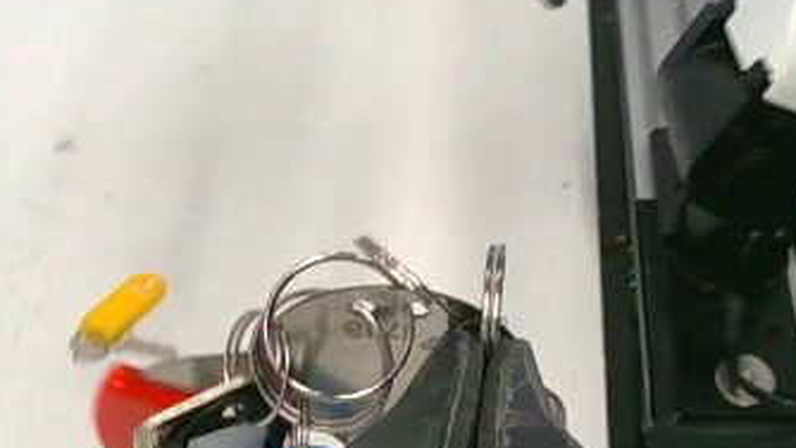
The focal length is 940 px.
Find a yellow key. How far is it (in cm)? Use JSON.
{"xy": [113, 318], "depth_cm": 47.5}
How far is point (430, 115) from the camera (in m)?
0.588
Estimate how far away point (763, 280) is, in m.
0.492
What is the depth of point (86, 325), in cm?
47.2
